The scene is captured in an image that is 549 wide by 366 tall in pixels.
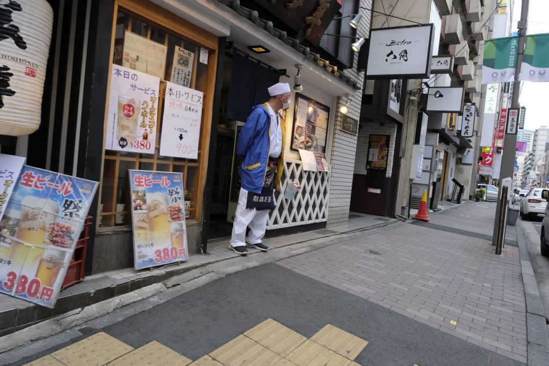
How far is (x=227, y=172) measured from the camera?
7.76 meters

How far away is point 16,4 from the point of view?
280cm

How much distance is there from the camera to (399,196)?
12344mm

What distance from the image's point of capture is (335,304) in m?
4.00

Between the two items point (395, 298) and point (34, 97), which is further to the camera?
point (395, 298)

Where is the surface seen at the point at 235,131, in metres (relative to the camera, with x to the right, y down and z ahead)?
(-0.75, -1.01, 6.72)

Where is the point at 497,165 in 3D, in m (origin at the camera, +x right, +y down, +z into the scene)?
(22.41, -1.78, 34.88)

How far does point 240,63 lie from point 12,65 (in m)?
3.16

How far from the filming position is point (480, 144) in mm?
32844

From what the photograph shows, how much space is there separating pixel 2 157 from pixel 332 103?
649cm

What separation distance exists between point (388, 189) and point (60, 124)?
10474 mm

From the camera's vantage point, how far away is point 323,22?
6.83 m

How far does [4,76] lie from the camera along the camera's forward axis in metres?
2.77

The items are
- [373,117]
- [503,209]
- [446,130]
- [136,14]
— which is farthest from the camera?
[446,130]

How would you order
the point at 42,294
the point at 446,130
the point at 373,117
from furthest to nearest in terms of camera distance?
1. the point at 446,130
2. the point at 373,117
3. the point at 42,294

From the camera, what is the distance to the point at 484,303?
4691mm

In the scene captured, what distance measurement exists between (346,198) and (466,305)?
15.5ft

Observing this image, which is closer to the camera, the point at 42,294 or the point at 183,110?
the point at 42,294

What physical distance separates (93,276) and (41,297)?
2.36 feet

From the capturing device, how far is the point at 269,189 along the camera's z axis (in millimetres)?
5395

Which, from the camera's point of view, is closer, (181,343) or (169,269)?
(181,343)

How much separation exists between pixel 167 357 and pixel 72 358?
657mm

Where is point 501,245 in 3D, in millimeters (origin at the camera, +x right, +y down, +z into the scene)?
(5210, 1443, 7992)
